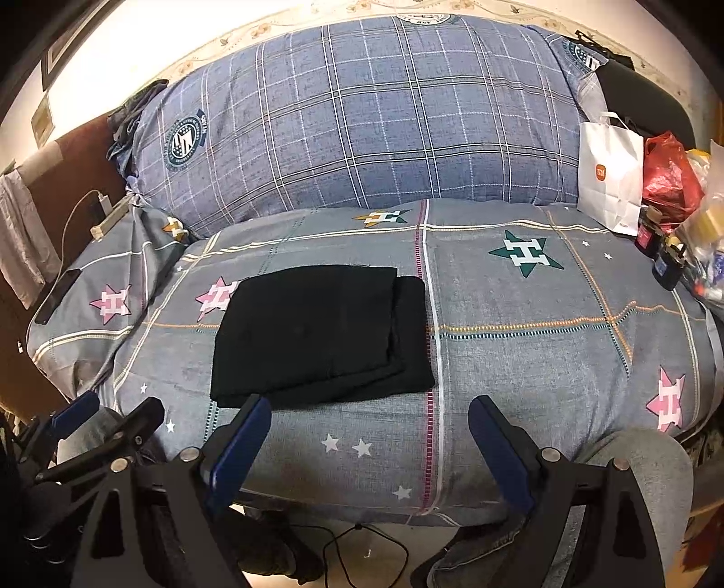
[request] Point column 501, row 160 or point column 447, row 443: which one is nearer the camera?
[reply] point column 447, row 443
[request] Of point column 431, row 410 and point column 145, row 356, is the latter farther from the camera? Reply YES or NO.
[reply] YES
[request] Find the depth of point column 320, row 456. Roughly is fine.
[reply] 0.24 m
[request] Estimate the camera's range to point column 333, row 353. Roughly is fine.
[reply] 0.24 m
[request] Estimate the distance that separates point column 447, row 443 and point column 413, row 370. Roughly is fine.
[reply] 0.08 m
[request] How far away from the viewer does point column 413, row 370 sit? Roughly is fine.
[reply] 0.23 m
